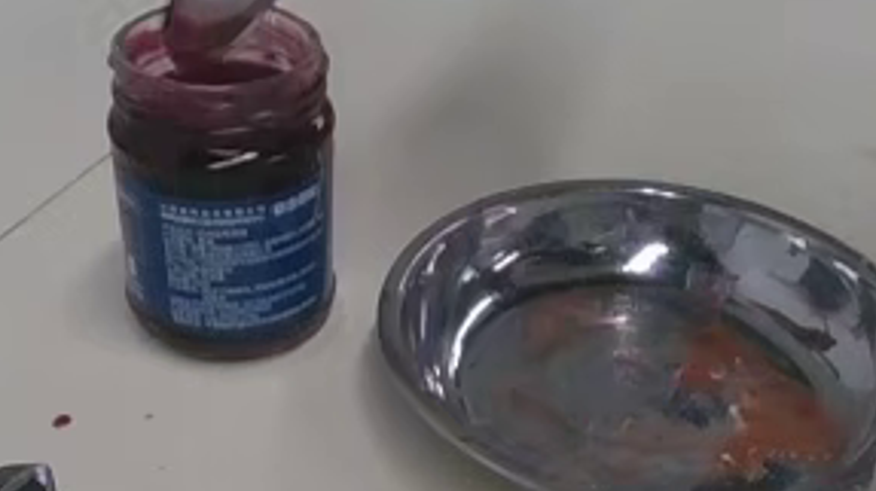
Which direction must the jam be moved, horizontally, to be centred in the photograph? Answer: right
In the robot's view, is the jam narrower than 10 centimetres? Return a boolean. Answer: true
